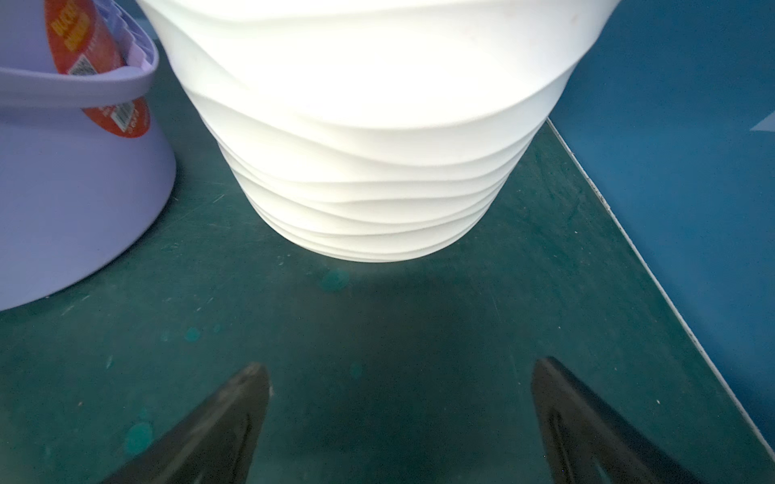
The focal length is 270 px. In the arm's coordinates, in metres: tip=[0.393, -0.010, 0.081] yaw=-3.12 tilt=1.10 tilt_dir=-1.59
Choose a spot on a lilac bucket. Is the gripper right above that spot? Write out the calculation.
Lilac bucket: pixel (84, 180)
Going straight down, the gripper lands at: (386, 406)
Offset right in the picture ≈ -0.170 m
Offset up in the picture ≈ 0.089 m
Picture right, in the arm's axes = (cos(yaw), sin(yaw)) = (cos(-3.12), sin(-3.12)) = (-1.000, -0.022)
Picture up, in the arm's axes = (-sin(yaw), cos(yaw)) = (0.022, -1.000)
Move = offset right × picture right + offset up × picture up = -0.170 × (-1.000, -0.022) + 0.089 × (0.022, -1.000) = (0.172, -0.085) m
Target = tip + move = (0.393, -0.010) + (0.172, -0.085) = (0.565, -0.095) m
Distance to move = √(0.172² + (-0.085)²) = 0.192 m
Lined up (within 0.02 m)? 0.192 ≥ 0.02, so no
